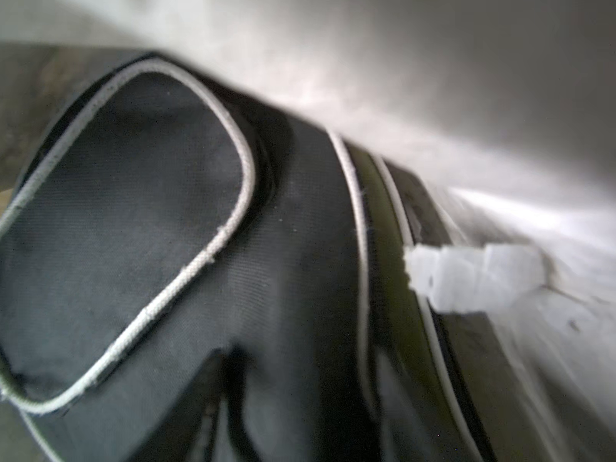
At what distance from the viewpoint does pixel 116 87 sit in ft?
0.327

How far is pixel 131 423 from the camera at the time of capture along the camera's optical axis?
3.98 inches

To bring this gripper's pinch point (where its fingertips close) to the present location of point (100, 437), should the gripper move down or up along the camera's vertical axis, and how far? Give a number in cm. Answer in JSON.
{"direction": "down", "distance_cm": 3.4}

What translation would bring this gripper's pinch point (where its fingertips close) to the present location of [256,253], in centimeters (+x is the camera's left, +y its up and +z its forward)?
(1.1, 4.0, -0.8)

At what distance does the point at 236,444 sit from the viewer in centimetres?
8.5

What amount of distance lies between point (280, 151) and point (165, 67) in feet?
0.176

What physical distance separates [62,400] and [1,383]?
3.5 centimetres

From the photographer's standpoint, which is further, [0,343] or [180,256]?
[0,343]

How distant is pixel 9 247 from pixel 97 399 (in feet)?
0.266

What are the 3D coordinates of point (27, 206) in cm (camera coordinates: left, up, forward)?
(13.4, 1.1, 11.2)

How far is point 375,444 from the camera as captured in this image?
83 millimetres

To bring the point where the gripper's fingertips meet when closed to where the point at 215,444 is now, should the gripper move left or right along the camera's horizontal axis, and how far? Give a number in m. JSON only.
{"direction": "left", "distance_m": 0.025}

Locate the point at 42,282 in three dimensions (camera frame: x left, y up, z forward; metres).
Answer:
(0.120, -0.022, 0.108)

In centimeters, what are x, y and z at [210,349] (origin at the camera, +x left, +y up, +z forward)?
(3.6, -4.0, 9.3)

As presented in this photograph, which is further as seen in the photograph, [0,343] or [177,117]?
[0,343]

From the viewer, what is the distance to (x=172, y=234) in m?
0.094

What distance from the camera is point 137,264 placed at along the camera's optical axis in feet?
0.319

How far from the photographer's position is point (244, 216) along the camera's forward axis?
9.0 centimetres

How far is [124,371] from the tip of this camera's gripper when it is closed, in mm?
67

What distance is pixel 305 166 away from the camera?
0.091 m

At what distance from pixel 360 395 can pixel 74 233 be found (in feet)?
0.417

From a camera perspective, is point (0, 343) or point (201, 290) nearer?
point (201, 290)

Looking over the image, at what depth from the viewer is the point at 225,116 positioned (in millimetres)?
90

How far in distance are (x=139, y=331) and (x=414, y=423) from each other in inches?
3.77

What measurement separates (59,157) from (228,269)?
9.8cm
